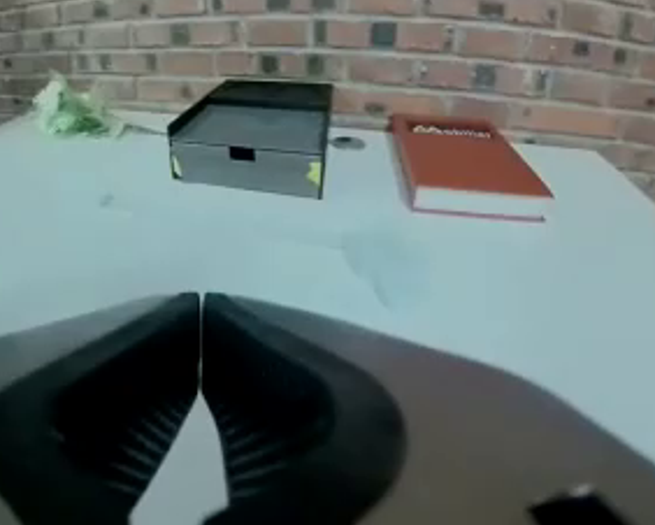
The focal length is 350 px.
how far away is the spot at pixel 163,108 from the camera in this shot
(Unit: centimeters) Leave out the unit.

61.1

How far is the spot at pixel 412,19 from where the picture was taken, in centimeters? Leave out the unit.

48.9

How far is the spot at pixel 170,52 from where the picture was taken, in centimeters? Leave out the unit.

53.1

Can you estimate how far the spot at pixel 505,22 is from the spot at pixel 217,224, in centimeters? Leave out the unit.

54.4

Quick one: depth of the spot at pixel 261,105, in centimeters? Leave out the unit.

49.4

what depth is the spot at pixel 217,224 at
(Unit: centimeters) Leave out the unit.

37.7

